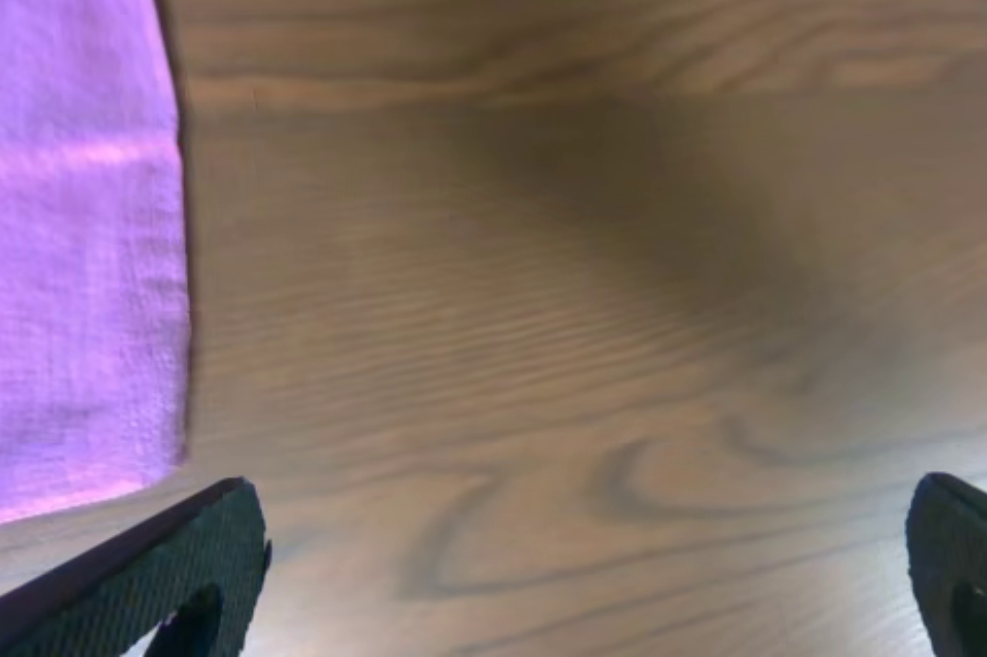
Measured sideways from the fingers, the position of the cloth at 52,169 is 20.9 centimeters to the left.
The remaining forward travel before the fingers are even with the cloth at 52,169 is 18.4 centimeters.
